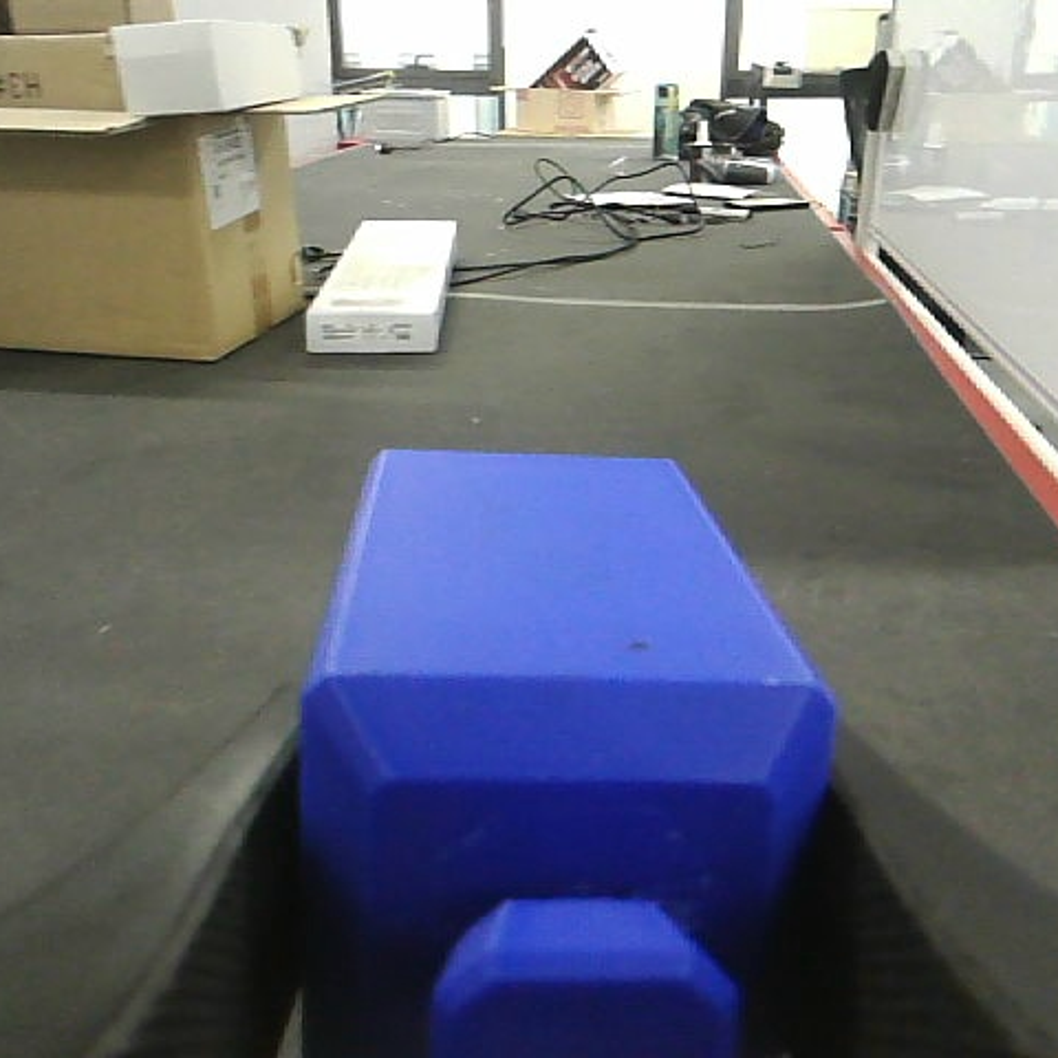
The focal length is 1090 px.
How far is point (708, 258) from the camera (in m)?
1.69
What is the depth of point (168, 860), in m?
0.09
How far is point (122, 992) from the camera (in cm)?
6.8
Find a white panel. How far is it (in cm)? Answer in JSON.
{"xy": [1019, 243], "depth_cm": 107.8}
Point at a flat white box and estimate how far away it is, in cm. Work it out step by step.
Pixel: (384, 285)
Endpoints: (320, 287), (448, 287)
Apparent size = 448 - 320 = 128 px
Real size ≈ 14.9 cm
Depth = focal length × real size / apparent size = 1090 × 14.9 / 128 = 126.9 cm
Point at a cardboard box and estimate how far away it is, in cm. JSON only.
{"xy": [47, 230], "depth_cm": 110.8}
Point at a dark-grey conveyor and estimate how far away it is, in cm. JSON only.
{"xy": [69, 532], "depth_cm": 76.5}
